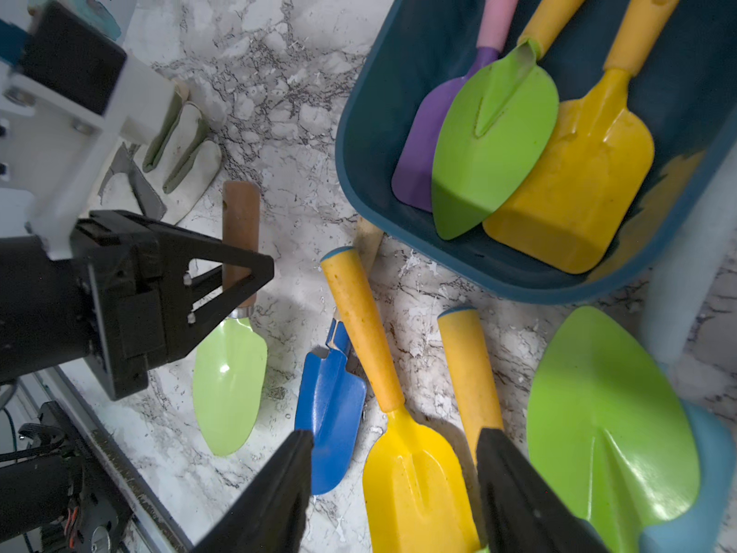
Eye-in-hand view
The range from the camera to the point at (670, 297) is 5.3 inches.
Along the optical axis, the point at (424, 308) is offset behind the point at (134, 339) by 2.9 inches.
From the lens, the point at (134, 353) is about 5.5 inches away.
